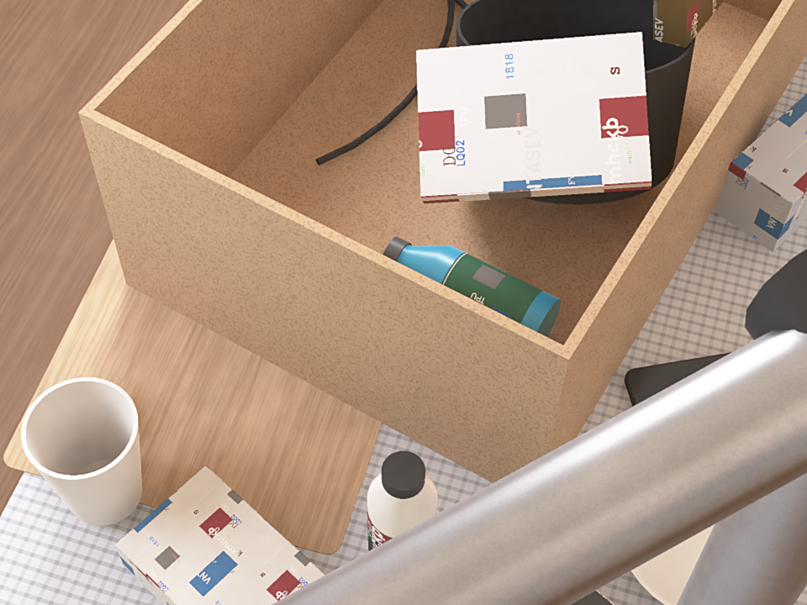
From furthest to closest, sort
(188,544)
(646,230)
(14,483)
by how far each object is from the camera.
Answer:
(14,483) > (188,544) > (646,230)

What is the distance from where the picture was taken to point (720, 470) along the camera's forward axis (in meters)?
0.375

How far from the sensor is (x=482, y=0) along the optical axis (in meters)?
1.166

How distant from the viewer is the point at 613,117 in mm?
1003

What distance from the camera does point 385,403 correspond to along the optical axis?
3.430ft

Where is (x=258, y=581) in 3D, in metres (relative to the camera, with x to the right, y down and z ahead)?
(-0.105, 0.202, 0.957)

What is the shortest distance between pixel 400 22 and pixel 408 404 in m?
0.467

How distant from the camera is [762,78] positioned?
3.553 ft

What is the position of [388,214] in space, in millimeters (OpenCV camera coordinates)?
(-13, -79, 1189)

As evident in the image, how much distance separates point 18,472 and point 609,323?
1.169m

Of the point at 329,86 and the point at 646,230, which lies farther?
the point at 329,86

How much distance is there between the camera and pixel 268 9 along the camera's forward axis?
3.717 ft

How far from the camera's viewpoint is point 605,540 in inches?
14.70

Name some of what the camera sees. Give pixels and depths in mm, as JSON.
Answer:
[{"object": "cup", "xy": [87, 444], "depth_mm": 1028}]

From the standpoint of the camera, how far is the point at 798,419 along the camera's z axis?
1.236ft

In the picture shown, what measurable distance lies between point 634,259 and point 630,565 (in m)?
0.545

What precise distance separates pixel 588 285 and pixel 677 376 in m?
0.115

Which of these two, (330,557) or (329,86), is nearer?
(330,557)
